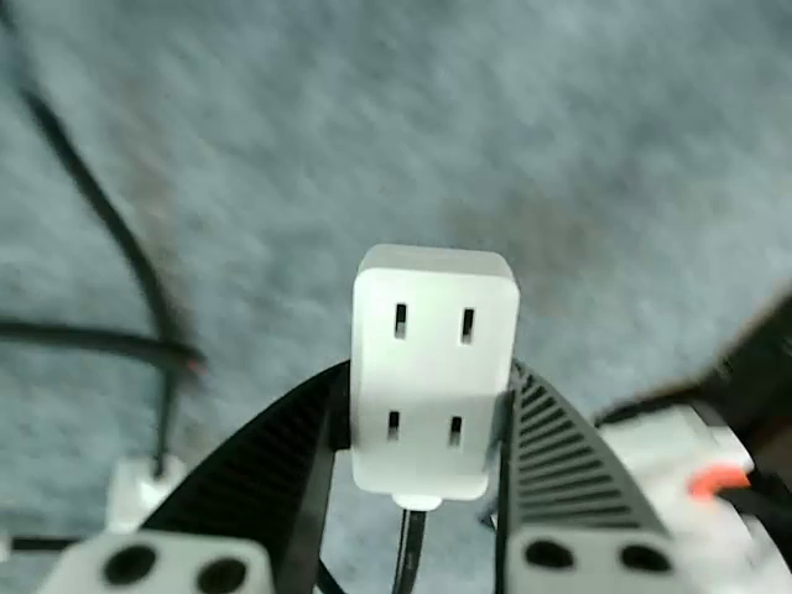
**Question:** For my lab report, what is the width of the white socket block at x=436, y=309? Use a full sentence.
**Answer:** A grasp on the white socket block at x=436, y=309 requires a jaw opening of about 3.1 centimeters.

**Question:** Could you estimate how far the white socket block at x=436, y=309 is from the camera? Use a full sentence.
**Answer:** From the lens, the white socket block at x=436, y=309 is about 10.3 centimeters away.

